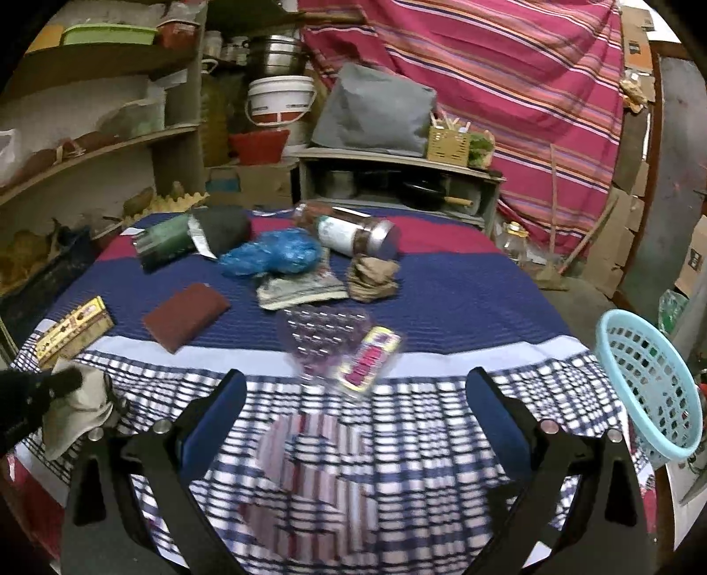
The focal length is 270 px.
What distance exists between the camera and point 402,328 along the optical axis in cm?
24.5

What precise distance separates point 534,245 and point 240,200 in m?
1.50

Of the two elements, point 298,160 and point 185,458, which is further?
point 298,160

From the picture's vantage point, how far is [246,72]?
2.816ft

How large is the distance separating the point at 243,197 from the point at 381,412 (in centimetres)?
89.8

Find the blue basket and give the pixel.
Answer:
(649, 389)

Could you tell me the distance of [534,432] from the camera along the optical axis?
0.202 ft

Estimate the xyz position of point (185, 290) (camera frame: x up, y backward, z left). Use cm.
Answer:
(0.0, -25.4, 18.3)

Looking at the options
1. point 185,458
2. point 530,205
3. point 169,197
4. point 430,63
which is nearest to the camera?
point 185,458

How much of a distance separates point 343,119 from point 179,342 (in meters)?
1.04

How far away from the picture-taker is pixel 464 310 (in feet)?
0.87

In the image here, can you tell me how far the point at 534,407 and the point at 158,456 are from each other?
0.23 meters

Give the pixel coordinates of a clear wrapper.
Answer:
[340,349]

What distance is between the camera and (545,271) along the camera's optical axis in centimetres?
126.2

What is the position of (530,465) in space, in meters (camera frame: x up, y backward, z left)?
(-0.050, -0.053, -0.050)

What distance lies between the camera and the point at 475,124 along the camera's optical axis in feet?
3.42

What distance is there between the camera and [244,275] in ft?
0.94

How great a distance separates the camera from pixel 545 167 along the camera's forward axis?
110.8 centimetres

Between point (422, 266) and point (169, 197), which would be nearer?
point (422, 266)
